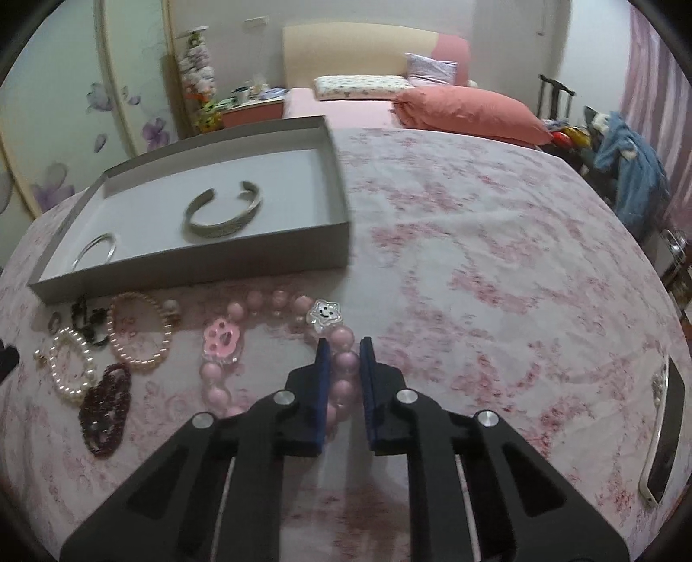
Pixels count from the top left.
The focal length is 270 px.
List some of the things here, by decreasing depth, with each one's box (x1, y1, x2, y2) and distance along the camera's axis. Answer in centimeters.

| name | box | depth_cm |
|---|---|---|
| white patterned pillow | [405, 53, 458, 85] | 146.9 |
| white patterned pillow | [314, 75, 413, 100] | 136.6 |
| red pillow | [393, 86, 552, 145] | 85.1 |
| gray shallow box | [29, 117, 350, 304] | 19.5 |
| thin silver ring | [183, 181, 263, 238] | 18.1 |
| white pearl bracelet | [106, 292, 173, 370] | 12.0 |

